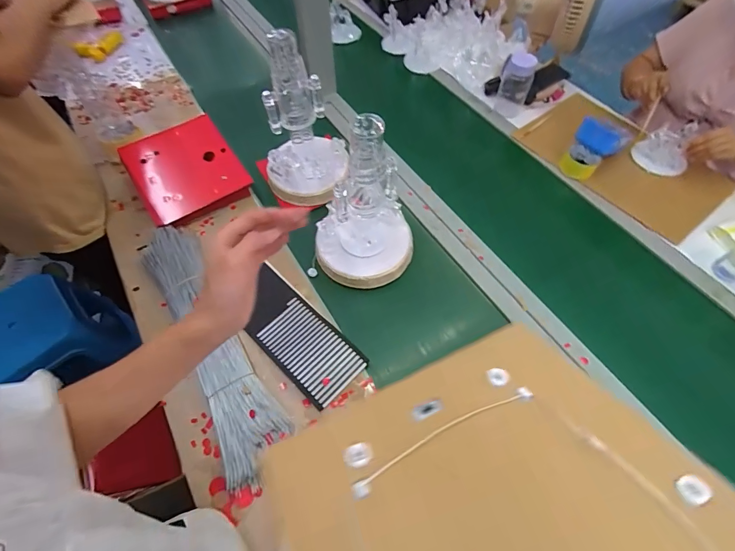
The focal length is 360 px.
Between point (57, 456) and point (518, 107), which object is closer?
point (57, 456)

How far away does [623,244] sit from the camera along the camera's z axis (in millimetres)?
911

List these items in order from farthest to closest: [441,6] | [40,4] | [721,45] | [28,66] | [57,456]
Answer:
1. [441,6]
2. [721,45]
3. [40,4]
4. [28,66]
5. [57,456]

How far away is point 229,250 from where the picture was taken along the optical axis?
328 millimetres

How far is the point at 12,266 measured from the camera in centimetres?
138.5

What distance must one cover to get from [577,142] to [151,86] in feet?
4.116

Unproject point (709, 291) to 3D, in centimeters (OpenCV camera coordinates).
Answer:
(71.7, 3.4, 76.0)

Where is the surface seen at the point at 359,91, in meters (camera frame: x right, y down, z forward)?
(-0.032, -0.698, 1.375)

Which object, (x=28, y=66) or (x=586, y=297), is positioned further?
(x=586, y=297)

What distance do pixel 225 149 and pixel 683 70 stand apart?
127.5 centimetres

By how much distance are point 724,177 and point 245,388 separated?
130.4 centimetres

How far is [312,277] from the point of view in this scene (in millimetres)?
786

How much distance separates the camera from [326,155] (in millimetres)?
896

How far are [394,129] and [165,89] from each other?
2.483ft

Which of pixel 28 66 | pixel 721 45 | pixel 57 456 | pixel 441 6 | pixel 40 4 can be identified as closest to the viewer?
pixel 57 456

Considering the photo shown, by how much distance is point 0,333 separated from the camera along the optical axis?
111.1 cm

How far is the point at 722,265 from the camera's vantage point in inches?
30.58

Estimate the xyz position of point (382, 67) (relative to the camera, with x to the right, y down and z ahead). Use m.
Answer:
(0.053, -0.747, 1.297)

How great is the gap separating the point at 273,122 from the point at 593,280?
0.897 m

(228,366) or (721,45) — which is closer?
(228,366)

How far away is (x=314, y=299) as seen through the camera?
77.3cm

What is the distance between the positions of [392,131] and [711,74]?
0.914 meters

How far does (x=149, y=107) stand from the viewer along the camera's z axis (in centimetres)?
111.1
